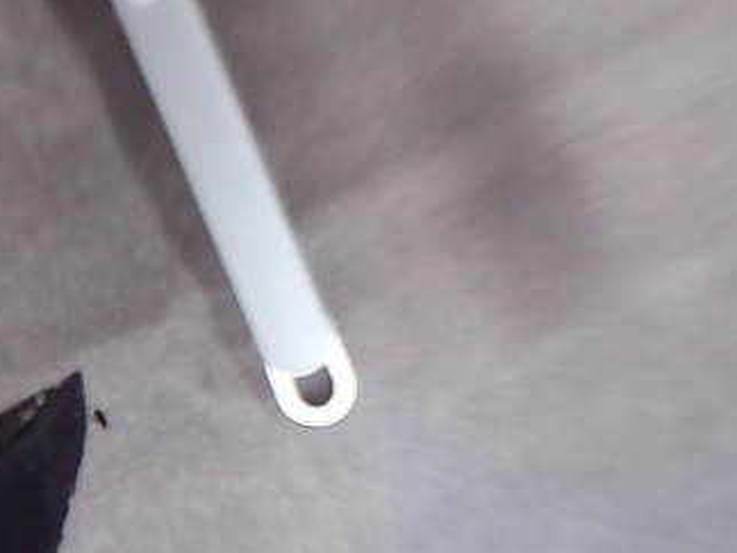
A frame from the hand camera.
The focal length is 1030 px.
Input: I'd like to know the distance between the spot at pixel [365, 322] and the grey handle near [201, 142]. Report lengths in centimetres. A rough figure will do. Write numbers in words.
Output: Six centimetres
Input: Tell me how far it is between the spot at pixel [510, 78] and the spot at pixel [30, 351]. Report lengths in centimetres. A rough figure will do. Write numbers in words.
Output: Fifteen centimetres
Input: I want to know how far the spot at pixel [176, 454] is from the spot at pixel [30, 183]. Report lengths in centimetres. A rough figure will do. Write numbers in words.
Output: Eight centimetres
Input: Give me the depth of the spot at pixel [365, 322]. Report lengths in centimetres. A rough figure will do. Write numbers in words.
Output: Twenty-eight centimetres
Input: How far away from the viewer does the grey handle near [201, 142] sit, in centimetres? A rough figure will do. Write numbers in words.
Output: Twenty-six centimetres
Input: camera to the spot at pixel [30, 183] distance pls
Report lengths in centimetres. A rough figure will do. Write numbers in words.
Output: Twenty-seven centimetres
